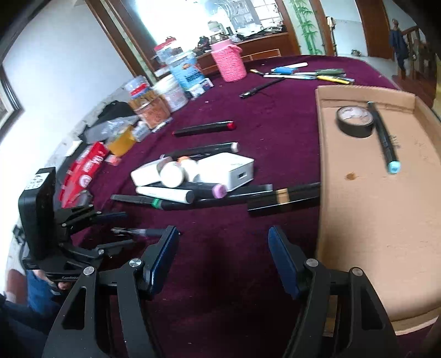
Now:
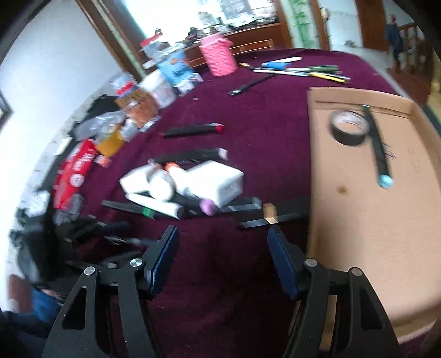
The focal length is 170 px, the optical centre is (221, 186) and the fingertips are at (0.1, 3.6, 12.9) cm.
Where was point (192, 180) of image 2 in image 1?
[203, 168]
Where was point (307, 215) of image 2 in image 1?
[318, 201]
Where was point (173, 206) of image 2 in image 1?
[184, 192]
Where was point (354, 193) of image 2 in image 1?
[363, 179]
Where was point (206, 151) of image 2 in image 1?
[217, 145]
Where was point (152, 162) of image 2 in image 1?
[164, 156]
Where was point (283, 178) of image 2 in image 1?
[294, 167]
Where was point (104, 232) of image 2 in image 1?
[105, 219]
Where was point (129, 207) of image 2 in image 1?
[138, 199]
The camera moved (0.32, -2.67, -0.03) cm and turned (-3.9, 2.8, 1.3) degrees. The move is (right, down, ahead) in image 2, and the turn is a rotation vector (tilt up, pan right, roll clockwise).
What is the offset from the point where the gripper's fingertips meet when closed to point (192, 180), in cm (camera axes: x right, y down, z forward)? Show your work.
Match in image 1: (203, 168)
Lens distortion: small
Without the rotation = (203, 168) rotated by (3.9, -2.8, -1.3) degrees = (194, 157)
Parallax in y = 157 − 180 = -23 px
Pixels from centre = 157 − 186 = -29 px
Depth = (focal length × move down − pixels from centre × move ahead) ÷ parallax = (170 × (-2.67) − (-29) × (-0.03)) ÷ (-23) = (-453.9 − 0.87) ÷ (-23) = -454.77 ÷ (-23) = 19.8 cm
Right of the camera = (x − centre x) × depth ÷ focal length = (192 − 221) × 19.8 ÷ 170 = -3.4 cm
Down from the camera = (y − centre y) × depth ÷ focal length = (180 − 186) × 19.8 ÷ 170 = -0.7 cm
Offset = (right, down, depth) − fingertips = (-3.4, -0.7, 19.8) − (0.1, 3.6, 12.9) = (-3.5, -4.3, 6.9) cm
Would closing now pinch that exact spot? no
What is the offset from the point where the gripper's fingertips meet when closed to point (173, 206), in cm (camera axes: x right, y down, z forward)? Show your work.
Match in image 1: (184, 192)
Lens distortion: small
Without the rotation = (184, 192) rotated by (3.9, -2.8, -1.3) degrees = (175, 181)
Parallax in y = 181 − 206 = -25 px
Pixels from centre = 181 − 186 = -5 px
Depth = (focal length × move down − pixels from centre × move ahead) ÷ parallax = (170 × (-2.67) − (-5) × (-0.03)) ÷ (-25) = (-453.9 − 0.15) ÷ (-25) = -454.05 ÷ (-25) = 18.2 cm
Right of the camera ≈ -5.3 cm
Down from the camera ≈ 2.3 cm
Offset = (right, down, depth) − fingertips = (-5.3, 2.3, 18.2) − (0.1, 3.6, 12.9) = (-5.4, -1.3, 5.3) cm
Would closing now pinch that exact spot? no
